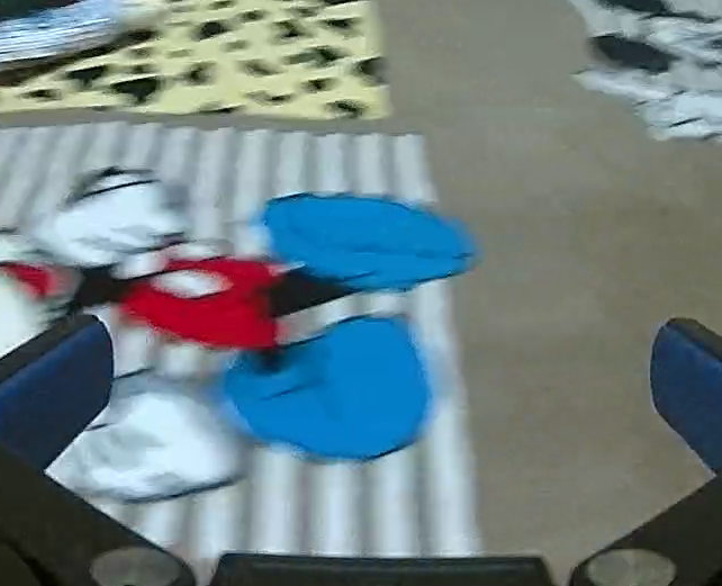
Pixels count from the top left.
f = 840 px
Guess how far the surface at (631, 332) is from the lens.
394 mm
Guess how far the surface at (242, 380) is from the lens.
371 mm
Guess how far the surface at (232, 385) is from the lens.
368 mm
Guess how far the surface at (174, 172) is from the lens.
480 mm
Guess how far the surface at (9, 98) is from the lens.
537 mm
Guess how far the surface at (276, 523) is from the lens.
321 mm
